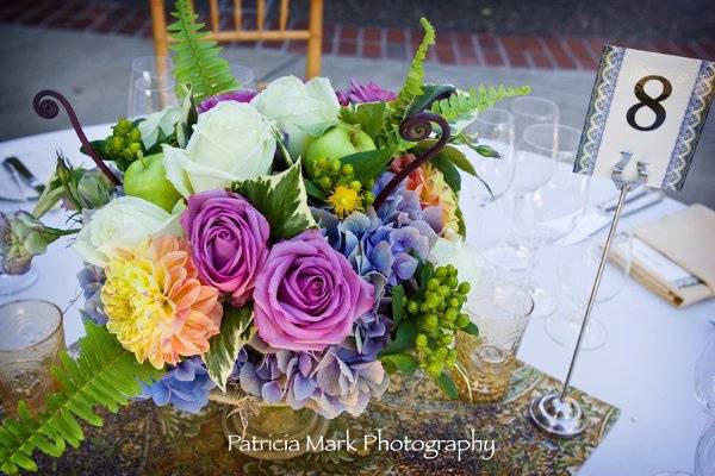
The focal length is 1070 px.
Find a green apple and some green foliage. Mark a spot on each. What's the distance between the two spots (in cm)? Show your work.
Green apple: at (340, 143), depth ≈ 74.5 cm
Green foliage: at (406, 95), depth ≈ 76.3 cm
Difference across the image ≈ 5.9 cm
Depth difference = 76.3 - 74.5 = 1.8 cm
Straight-line distance = √(difference across the image² + depth difference²) = √(5.9² + 1.8²) = 6.2 cm
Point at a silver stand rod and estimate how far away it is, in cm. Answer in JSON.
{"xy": [596, 283], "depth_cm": 86.6}
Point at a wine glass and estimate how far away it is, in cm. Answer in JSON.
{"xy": [546, 200], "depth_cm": 103.2}
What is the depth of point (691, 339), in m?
0.980
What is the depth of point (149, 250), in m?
0.693
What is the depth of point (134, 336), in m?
0.685
